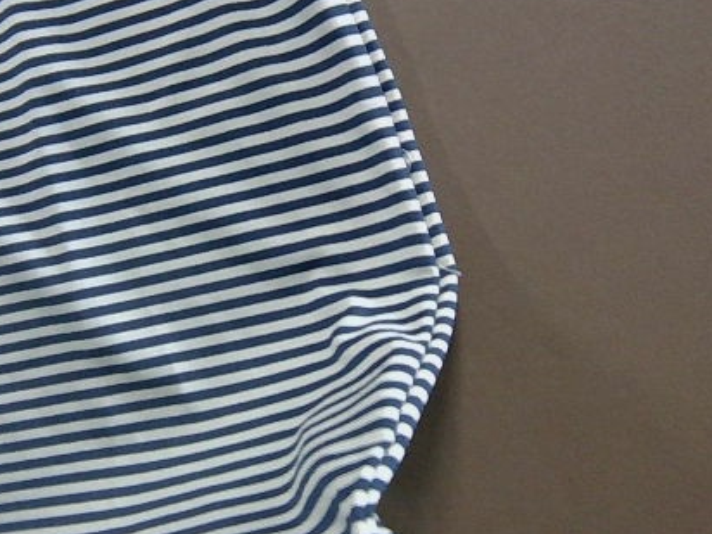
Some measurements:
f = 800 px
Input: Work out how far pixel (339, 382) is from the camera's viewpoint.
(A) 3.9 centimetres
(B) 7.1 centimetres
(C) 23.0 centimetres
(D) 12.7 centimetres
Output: C
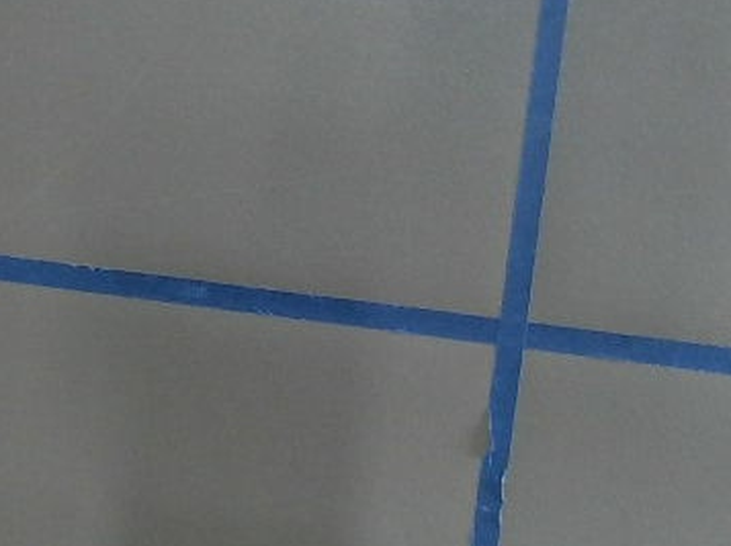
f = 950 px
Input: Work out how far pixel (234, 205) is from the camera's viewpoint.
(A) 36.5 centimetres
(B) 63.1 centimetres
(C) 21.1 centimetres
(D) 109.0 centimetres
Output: A
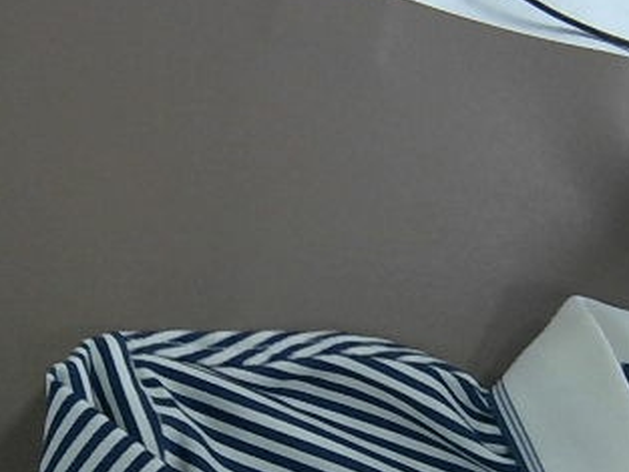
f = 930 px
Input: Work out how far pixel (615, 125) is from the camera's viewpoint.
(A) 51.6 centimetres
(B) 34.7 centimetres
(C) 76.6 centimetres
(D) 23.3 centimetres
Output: B
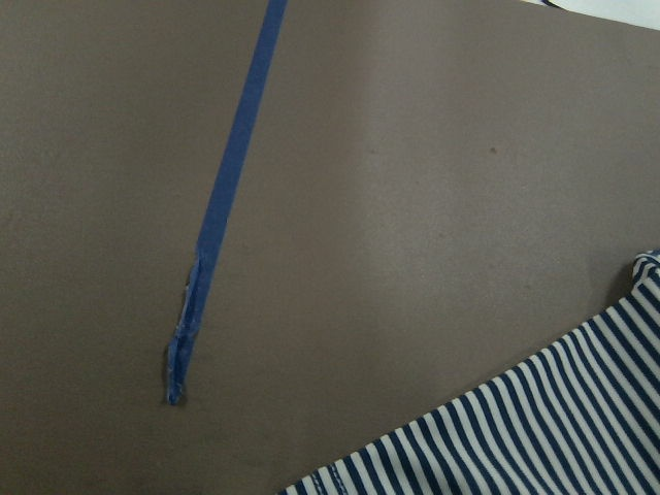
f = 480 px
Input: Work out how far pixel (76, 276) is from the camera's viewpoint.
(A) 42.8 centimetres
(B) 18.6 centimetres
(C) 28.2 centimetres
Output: B
